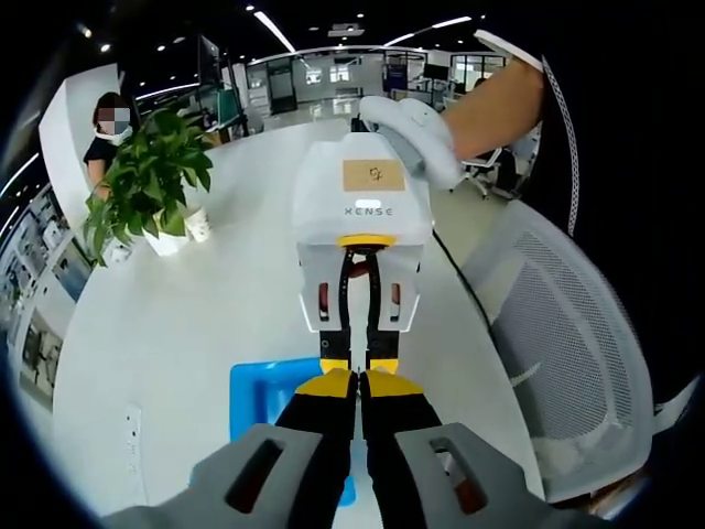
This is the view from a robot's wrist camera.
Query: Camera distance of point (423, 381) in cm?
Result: about 26 centimeters
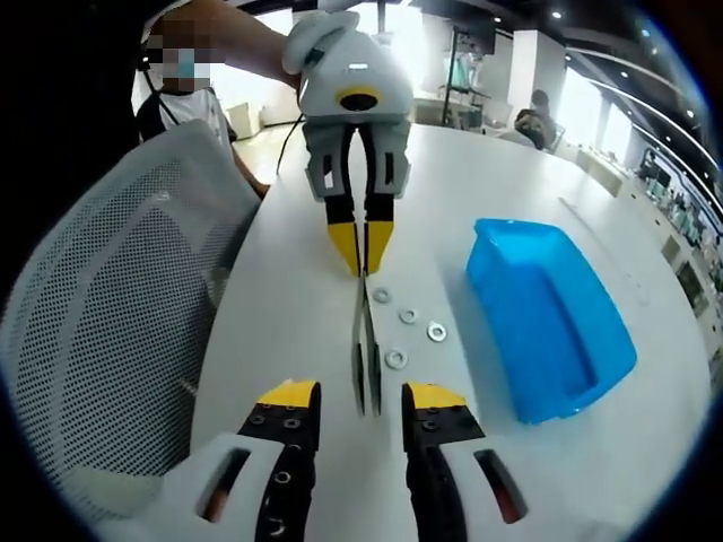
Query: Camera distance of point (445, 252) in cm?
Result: about 23 centimeters
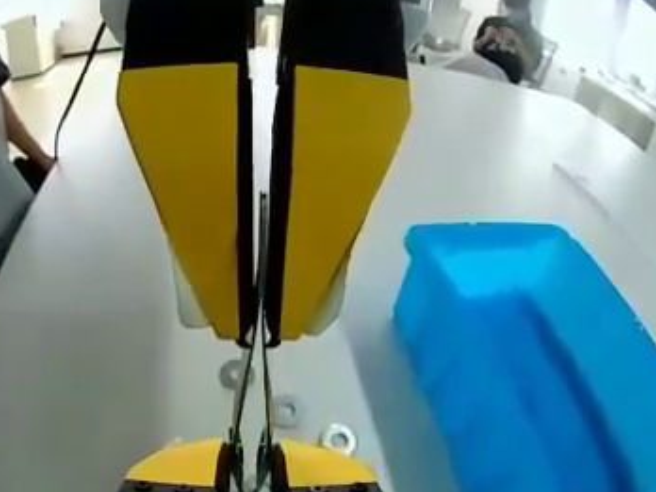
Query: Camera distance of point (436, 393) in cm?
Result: about 17 centimeters
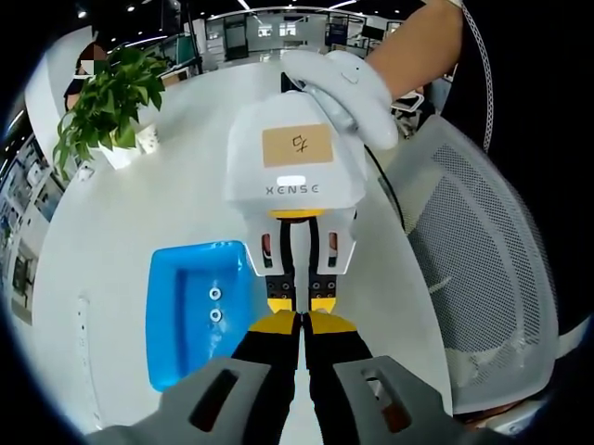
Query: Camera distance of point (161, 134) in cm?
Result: about 45 centimeters
